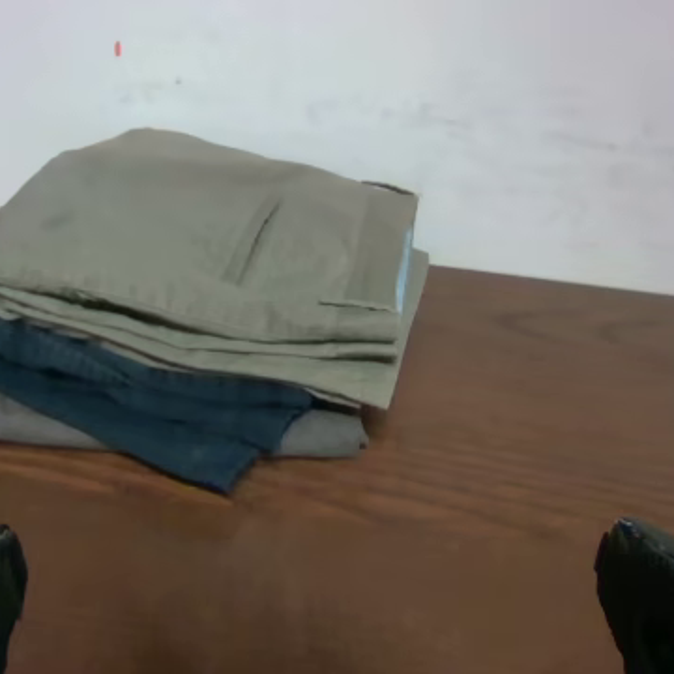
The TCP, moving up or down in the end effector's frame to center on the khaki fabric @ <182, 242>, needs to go 4.9 centimeters down.
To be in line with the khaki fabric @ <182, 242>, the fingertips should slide 8.8 centimeters to the left.
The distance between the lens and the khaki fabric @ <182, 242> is 40.7 centimeters.
